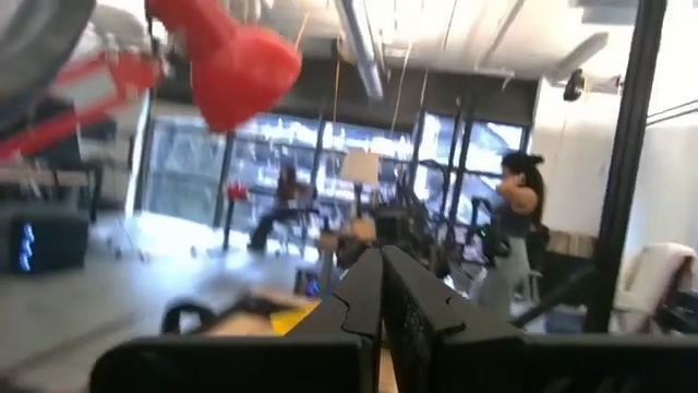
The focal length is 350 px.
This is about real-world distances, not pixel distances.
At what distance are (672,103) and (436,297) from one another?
401.1 centimetres

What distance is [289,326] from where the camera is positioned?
659mm

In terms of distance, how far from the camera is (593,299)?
26.39 inches

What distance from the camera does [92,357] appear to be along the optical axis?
1989mm

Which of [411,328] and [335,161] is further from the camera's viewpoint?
[335,161]

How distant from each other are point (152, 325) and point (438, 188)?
2898 mm

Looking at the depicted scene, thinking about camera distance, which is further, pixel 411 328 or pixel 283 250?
pixel 283 250

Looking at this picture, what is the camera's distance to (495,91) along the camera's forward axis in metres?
3.788

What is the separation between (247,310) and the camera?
31.08 inches

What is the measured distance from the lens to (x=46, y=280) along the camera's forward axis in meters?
2.941

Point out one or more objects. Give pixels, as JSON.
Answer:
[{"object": "person", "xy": [513, 236]}]

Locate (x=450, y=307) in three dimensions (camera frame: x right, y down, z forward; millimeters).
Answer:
(19, 21, 68)

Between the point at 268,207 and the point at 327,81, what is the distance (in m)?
1.736

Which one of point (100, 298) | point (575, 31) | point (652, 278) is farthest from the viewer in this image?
point (575, 31)

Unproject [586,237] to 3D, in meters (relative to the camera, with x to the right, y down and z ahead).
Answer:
(2.265, 0.361, 3.378)

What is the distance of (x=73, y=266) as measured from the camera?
10.648ft

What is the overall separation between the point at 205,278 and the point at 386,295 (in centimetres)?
392.1

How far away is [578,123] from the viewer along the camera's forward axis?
3471mm
